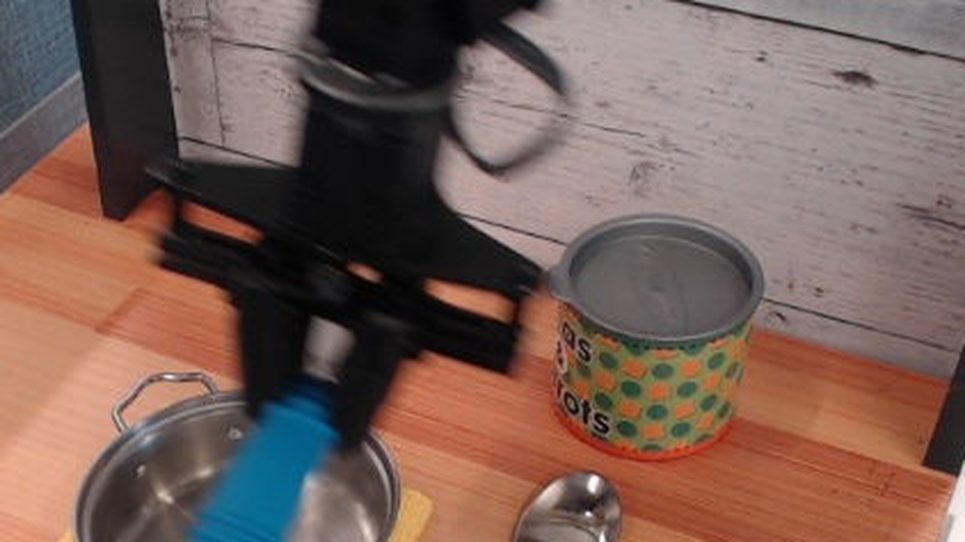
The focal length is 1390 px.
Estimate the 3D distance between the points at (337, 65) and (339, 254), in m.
0.048
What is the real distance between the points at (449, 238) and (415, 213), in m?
0.011
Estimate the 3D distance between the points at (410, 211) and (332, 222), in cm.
2.0
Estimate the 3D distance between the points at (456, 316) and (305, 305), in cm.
4.0
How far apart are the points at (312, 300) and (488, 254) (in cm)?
4.9
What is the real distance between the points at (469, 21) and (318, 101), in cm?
4.1
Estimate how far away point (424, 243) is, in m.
0.350
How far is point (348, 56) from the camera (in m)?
0.314
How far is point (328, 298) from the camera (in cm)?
36.4
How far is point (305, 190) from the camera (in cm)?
33.8
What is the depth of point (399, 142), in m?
0.322
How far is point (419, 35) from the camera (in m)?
0.303
